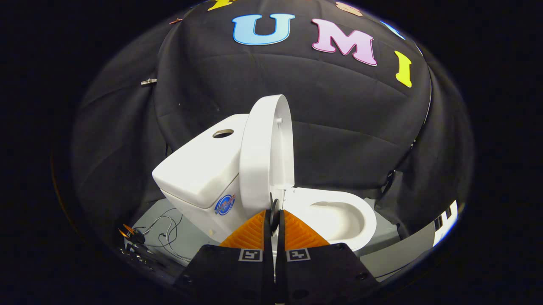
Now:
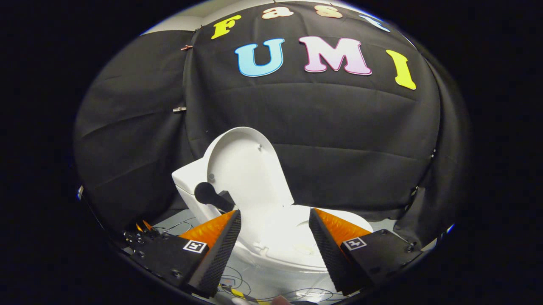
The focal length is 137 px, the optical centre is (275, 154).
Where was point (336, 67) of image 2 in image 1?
[345, 52]
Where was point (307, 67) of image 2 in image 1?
[315, 45]
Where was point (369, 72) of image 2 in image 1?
[374, 63]
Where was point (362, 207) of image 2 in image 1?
[344, 185]
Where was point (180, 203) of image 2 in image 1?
[154, 193]
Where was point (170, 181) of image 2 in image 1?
[140, 170]
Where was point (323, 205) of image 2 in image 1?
[309, 183]
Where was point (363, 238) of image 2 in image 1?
on the gripper
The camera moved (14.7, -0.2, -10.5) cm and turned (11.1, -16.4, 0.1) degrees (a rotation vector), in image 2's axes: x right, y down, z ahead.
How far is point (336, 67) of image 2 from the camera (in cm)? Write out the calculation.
Match in image 1: (345, 52)
Lens distortion: too large to triangulate
Depth by eye ≈ 48.1 cm
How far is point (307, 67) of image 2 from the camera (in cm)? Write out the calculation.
Match in image 1: (315, 45)
Lens distortion: too large to triangulate
Depth by eye ≈ 53.2 cm
